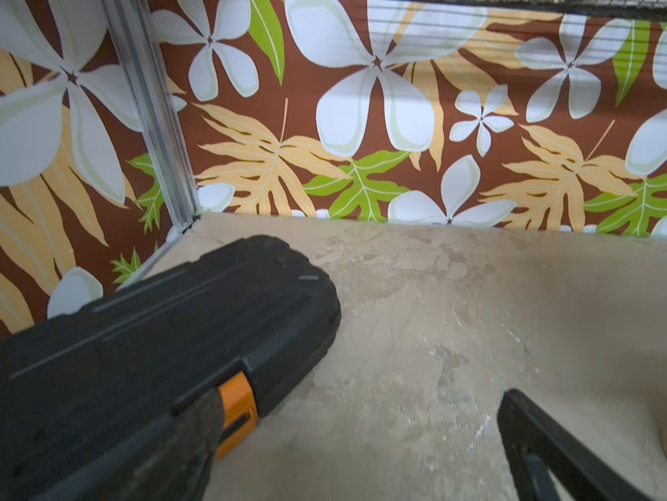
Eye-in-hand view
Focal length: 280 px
How far is the orange latch at (235, 390) displaced sideways from the gripper fingers? In cm, please. -> left 8.1
If we only count the gripper's forward direction, how far is the orange latch at (235, 390) from the fingertips? In cm, please. Leave out the unit. -> 5.8
